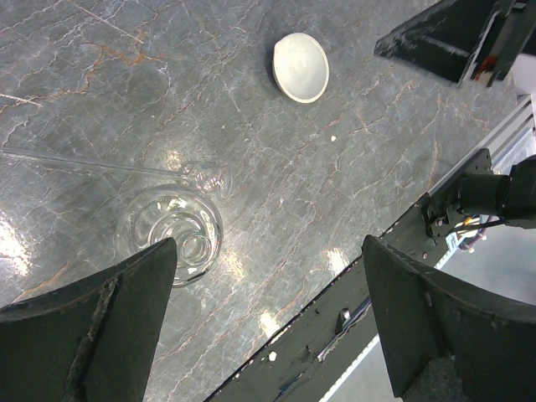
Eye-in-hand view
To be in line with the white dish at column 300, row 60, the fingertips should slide 2.9 centimetres right.
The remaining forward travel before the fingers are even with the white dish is 23.4 centimetres.
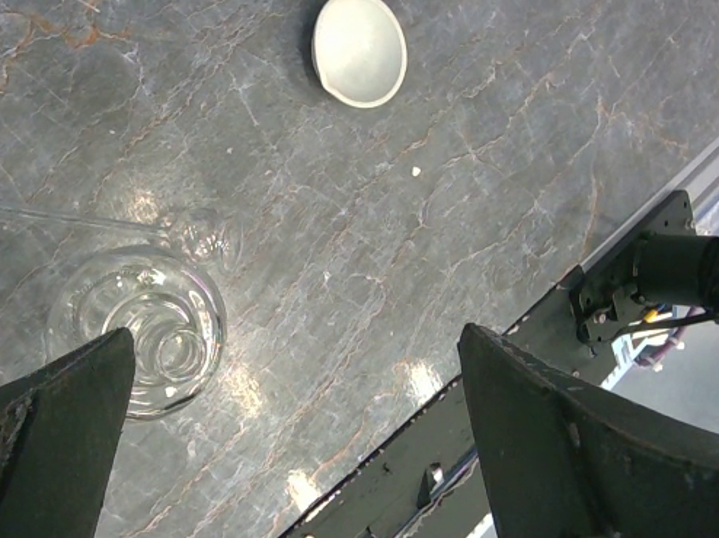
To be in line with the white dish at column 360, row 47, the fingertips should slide 3.6 centimetres right.
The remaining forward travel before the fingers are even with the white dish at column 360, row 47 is 23.2 centimetres.
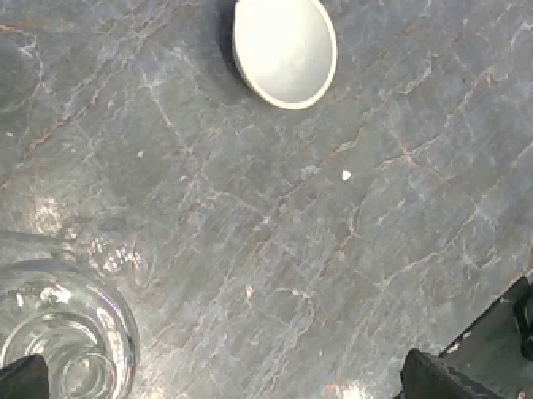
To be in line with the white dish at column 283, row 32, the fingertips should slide 3.0 centimetres right.
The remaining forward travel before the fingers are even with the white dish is 23.4 centimetres.
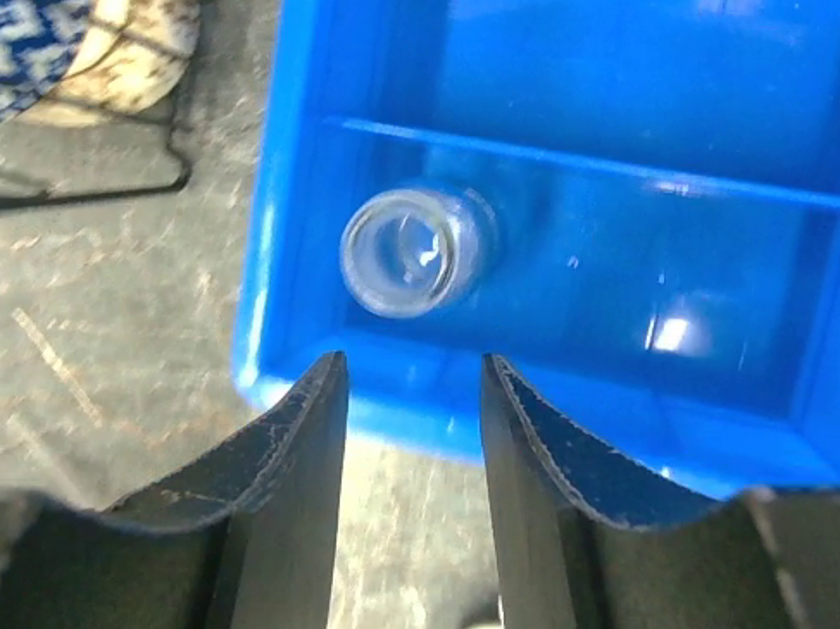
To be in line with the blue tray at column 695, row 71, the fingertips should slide 10.4 centimetres right.
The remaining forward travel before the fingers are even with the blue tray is 13.8 centimetres.
